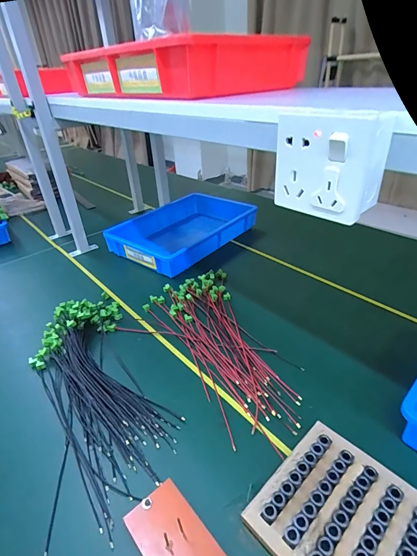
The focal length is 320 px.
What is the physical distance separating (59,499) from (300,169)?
1.651 feet

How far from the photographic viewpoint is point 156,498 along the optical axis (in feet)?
1.357

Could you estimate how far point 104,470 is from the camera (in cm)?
45.3

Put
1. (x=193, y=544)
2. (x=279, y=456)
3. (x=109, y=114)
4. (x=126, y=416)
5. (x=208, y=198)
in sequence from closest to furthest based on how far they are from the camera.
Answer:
(x=193, y=544) → (x=279, y=456) → (x=126, y=416) → (x=109, y=114) → (x=208, y=198)

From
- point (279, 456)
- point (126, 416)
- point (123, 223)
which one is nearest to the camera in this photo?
point (279, 456)

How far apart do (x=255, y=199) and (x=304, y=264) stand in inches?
31.05

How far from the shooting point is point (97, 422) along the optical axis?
51.1 centimetres

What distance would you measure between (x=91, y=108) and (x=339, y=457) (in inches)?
28.31

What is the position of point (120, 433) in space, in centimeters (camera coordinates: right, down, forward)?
(-13.5, 23.8, 49.4)

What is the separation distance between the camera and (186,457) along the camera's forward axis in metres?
0.467

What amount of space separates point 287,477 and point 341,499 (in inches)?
2.54

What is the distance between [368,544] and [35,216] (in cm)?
138.2

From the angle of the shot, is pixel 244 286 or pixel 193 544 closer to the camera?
pixel 193 544

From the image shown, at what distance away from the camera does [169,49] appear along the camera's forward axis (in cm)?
45.8

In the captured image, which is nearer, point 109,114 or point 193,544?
point 193,544

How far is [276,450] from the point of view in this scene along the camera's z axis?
0.470m

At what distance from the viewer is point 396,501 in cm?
37.9

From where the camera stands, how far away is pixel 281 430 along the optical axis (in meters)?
0.497

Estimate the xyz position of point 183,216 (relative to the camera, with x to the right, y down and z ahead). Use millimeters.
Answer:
(-90, -222, 1166)

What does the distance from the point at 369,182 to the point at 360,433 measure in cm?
38.6

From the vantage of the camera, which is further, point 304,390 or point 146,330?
point 146,330

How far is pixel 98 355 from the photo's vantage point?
64.6 cm

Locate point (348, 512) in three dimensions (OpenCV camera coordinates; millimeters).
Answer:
(162, 273, 374)
